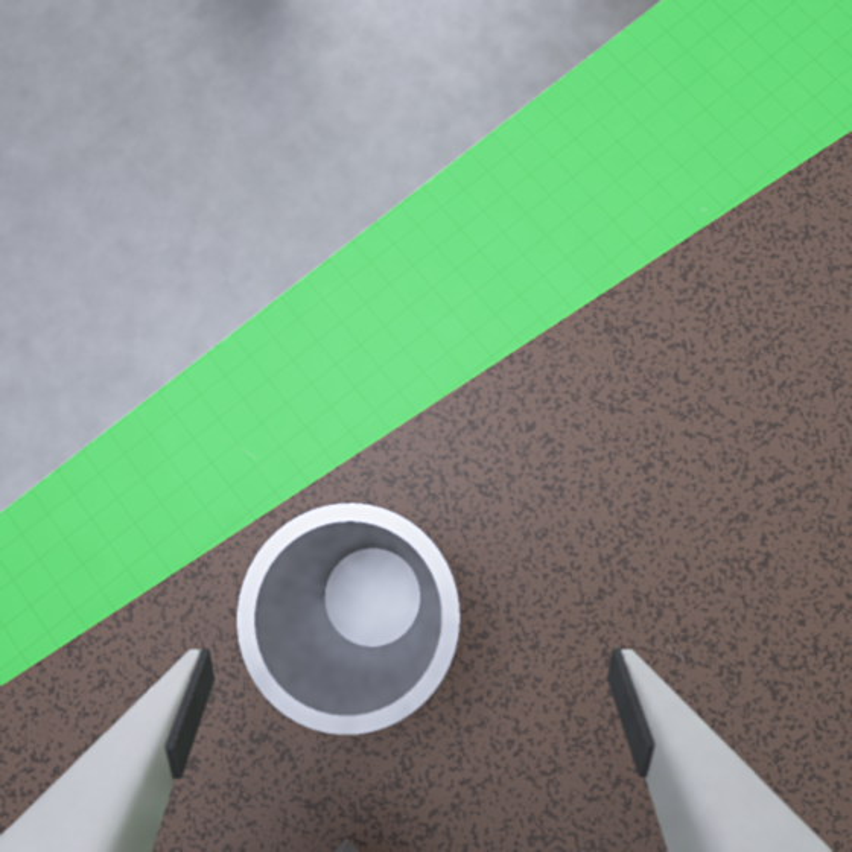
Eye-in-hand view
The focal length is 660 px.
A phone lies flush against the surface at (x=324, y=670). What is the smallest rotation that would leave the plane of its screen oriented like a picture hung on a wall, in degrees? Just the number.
9
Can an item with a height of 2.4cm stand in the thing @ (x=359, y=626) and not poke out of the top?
yes
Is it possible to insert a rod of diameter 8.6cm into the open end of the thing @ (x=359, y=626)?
no
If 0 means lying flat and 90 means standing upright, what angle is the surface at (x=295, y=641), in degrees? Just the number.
81
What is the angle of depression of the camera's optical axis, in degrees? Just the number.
80
